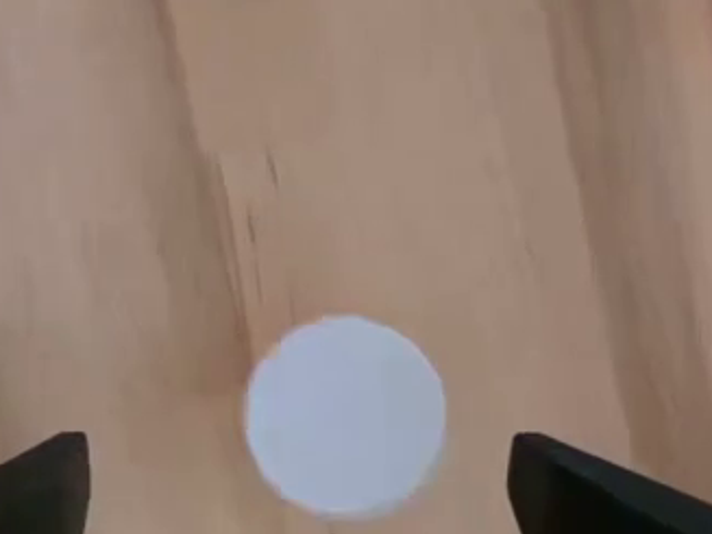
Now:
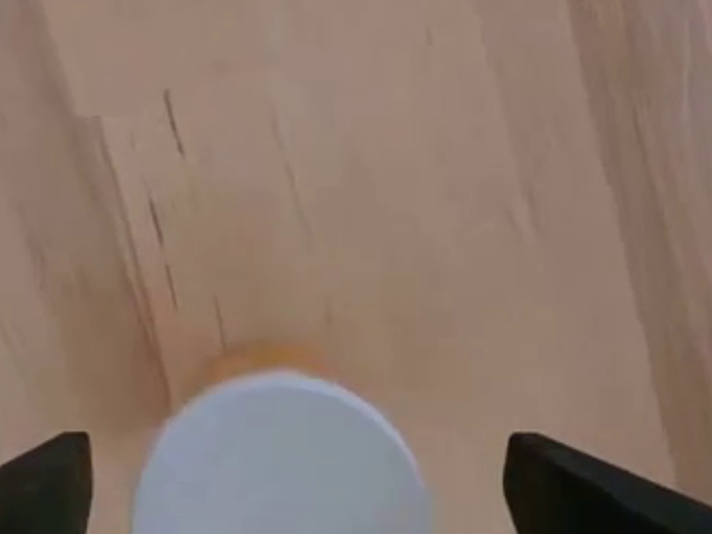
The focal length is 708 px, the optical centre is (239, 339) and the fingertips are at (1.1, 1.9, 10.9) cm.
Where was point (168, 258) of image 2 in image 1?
[259, 260]
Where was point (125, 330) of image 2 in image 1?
[223, 316]
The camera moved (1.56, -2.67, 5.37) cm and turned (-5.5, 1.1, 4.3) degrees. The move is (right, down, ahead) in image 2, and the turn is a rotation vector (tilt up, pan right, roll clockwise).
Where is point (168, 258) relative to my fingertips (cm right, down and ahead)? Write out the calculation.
Same point in image 1: (259, 260)
Lens distortion: small
Without the rotation = (259, 260) rotated by (5.5, -1.1, -4.3) degrees = (237, 190)
Parallax in x = 237 - 168 = 69 px
Pixels from centre = 237 - 239 = -2 px
Depth = (focal length · move right - pixels from centre · move ahead) / parallax = (708 · 1.56 - (-2) · 5.37) / 69 = (1104.48 - (-10.74)) / 69 = 1115.22 / 69 = 16.2 cm
Right of the camera = (x - centre x) · depth / focal length = (168 - 239) · 16.2 / 708 = -1.6 cm
Down from the camera = (y - centre y) · depth / focal length = (258 - 339) · 16.2 / 708 = -1.9 cm
Offset = (right, down, depth) - fingertips = (-1.6, -1.9, 16.2) - (1.1, 1.9, 10.9) = (-2.7, -3.8, 5.3) cm
Would closing now pinch that exact spot? no
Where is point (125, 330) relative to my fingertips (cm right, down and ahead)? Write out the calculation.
Same point in image 1: (223, 316)
Lens distortion: small
Without the rotation = (223, 316) rotated by (5.5, -1.1, -4.3) degrees = (205, 249)
Parallax in y = 249 - 330 = -81 px
Pixels from centre = 249 - 339 = -90 px
Depth = (focal length · move down - pixels from centre · move ahead) / parallax = (708 · (-2.67) - (-90) · 5.37) / (-81) = (-1890.36 - (-483.3)) / (-81) = -1407.06 / (-81) = 17.4 cm
Right of the camera = (x - centre x) · depth / focal length = (125 - 239) · 17.4 / 708 = -2.8 cm
Down from the camera = (y - centre y) · depth / focal length = (330 - 339) · 17.4 / 708 = -0.2 cm
Offset = (right, down, depth) - fingertips = (-2.8, -0.2, 17.4) - (1.1, 1.9, 10.9) = (-3.9, -2.1, 6.5) cm
Would closing now pinch that exact spot? no
